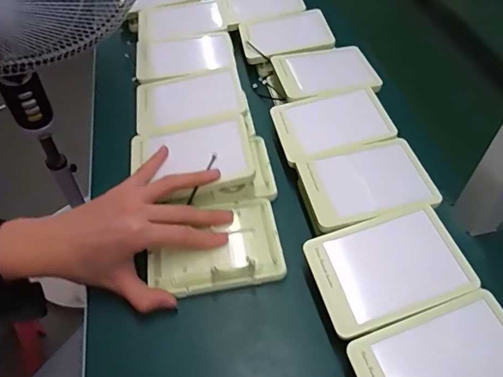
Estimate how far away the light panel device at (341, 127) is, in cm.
51.5
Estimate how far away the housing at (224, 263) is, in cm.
42.6
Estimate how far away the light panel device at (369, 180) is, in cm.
44.9
